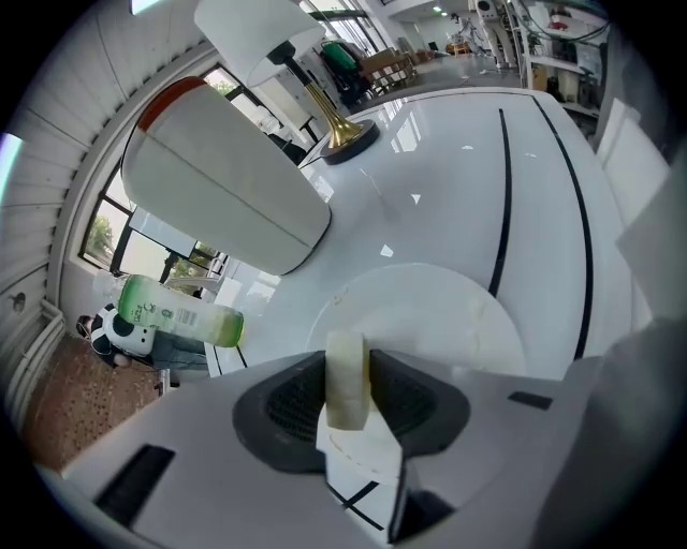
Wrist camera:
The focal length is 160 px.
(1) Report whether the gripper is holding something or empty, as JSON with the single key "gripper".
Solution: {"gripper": "holding something"}
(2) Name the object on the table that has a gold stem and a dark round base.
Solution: It is a table lamp with a white shade.
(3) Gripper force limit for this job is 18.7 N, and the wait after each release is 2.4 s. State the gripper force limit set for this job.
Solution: 18.7 N
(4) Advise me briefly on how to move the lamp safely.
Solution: Grip the stem and keep it upright.
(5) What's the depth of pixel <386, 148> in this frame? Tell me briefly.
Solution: Pixel <386, 148> appears at a camera distance of 21.4 centimetres.
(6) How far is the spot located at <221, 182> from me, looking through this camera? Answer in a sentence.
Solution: The distance between the lens and the spot located at <221, 182> is 10.3 centimetres.
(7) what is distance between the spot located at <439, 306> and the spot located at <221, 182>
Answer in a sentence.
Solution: Going straight from the spot located at <439, 306> to the spot located at <221, 182> covers 18.7 centimetres.
